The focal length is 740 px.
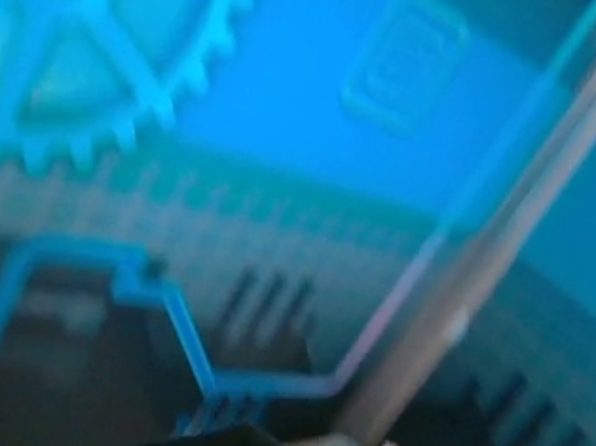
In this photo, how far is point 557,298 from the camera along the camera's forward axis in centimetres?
85.0

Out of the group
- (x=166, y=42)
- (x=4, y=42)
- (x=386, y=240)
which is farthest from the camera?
(x=386, y=240)

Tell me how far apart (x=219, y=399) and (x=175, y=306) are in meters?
0.171

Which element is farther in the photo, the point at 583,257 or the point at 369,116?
the point at 583,257

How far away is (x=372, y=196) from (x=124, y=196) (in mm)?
276

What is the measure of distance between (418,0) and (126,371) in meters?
0.433

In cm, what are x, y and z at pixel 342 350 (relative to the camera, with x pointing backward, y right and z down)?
(-89.5, 5.3, 15.3)

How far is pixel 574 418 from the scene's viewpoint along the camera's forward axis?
81.9 centimetres

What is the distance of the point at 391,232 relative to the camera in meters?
0.812

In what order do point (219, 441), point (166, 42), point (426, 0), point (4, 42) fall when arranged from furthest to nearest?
point (426, 0)
point (166, 42)
point (4, 42)
point (219, 441)

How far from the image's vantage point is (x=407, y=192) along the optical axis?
78.7cm

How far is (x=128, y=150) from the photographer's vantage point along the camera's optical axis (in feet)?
1.854

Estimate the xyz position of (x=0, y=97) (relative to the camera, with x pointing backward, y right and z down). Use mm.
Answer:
(-484, -200, -84)

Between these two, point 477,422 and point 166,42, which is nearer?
point 166,42

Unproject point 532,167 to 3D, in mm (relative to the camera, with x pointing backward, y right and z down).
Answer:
(-870, 269, -63)

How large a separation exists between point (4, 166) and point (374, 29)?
0.323 meters

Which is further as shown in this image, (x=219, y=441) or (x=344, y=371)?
(x=344, y=371)

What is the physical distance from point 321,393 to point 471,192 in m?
0.308

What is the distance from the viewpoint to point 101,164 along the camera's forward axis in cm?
55.8

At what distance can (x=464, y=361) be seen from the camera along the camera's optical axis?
920 millimetres

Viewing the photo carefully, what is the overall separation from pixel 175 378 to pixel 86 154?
11.68 inches

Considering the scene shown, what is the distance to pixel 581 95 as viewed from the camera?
33.10 inches

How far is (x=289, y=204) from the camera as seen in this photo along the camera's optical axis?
69.8 centimetres
